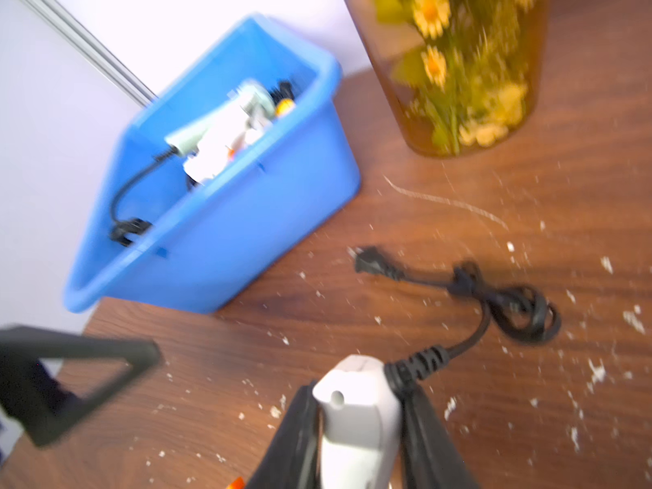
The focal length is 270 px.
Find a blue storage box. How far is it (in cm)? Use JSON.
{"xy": [225, 228], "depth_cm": 26.1}
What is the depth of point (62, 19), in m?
0.515
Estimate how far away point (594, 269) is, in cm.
18.7
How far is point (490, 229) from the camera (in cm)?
23.5
